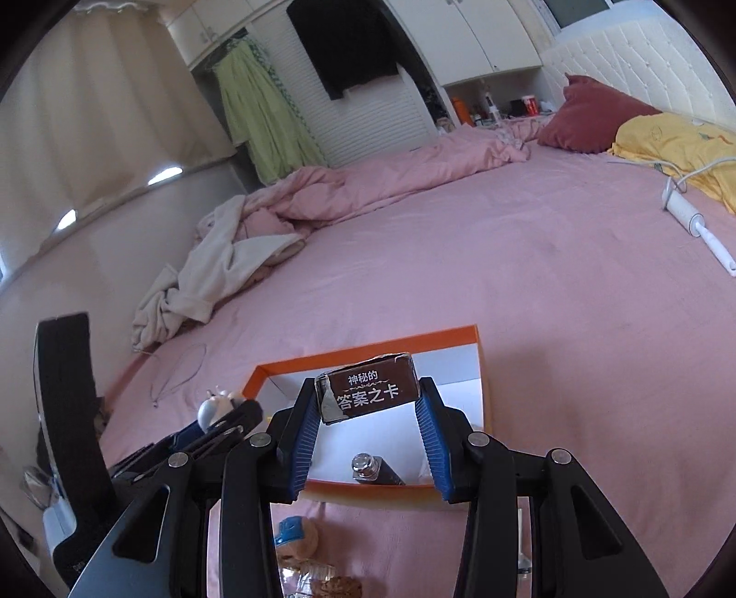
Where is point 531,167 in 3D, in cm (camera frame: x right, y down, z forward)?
(47.3, -41.9, 63.7)

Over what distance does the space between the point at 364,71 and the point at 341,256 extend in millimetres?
1125

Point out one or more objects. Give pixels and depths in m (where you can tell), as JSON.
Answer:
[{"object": "orange box", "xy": [368, 352]}, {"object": "silver cap", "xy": [366, 467], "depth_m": 0.158}, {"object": "brown card box", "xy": [368, 390], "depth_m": 0.107}]

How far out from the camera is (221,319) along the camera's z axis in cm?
73.0

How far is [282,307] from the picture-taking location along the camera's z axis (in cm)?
59.0

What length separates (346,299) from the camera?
0.485 m

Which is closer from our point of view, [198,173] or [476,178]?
[476,178]

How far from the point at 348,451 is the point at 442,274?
0.285 metres

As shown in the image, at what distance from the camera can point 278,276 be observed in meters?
0.802

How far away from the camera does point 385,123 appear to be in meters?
1.257

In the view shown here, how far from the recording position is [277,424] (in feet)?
0.289

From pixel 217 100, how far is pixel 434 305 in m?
1.841

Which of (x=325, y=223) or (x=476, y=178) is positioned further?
(x=325, y=223)

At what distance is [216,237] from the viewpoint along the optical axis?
83.7 centimetres

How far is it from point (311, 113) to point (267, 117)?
0.249 metres

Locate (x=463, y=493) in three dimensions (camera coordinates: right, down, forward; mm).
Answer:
(25, 47, 60)

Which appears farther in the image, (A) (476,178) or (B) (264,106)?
(B) (264,106)

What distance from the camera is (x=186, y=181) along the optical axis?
110.8 cm
